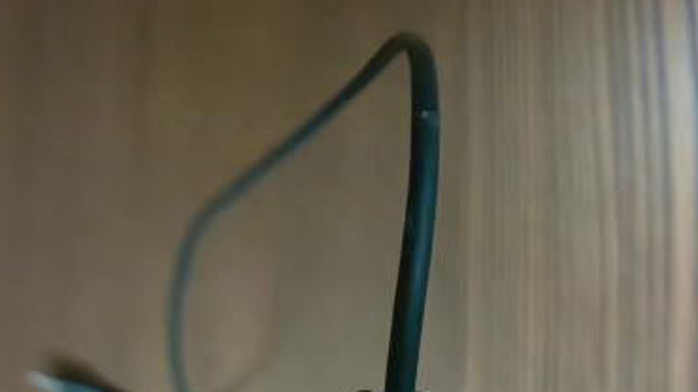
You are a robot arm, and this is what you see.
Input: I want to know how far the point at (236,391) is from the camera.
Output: 383mm
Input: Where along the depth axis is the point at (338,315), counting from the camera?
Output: 369mm
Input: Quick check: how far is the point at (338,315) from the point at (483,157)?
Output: 128mm
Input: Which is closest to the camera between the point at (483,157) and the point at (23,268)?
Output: the point at (483,157)
